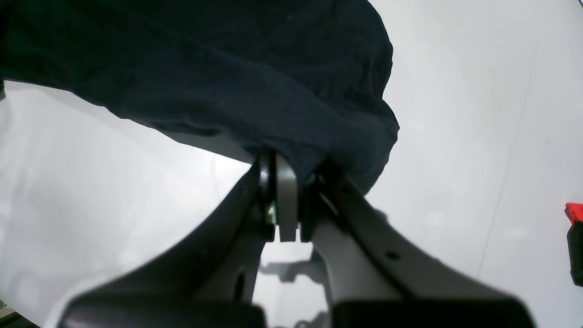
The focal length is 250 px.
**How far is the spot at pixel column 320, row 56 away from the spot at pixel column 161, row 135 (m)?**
approximately 0.188 meters

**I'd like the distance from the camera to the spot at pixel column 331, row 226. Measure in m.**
approximately 0.081 meters

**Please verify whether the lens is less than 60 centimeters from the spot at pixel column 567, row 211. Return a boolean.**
true

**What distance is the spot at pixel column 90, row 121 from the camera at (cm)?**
approximately 26.8 centimeters

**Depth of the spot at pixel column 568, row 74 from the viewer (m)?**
approximately 0.300 meters

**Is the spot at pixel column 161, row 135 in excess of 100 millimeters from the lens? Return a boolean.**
true

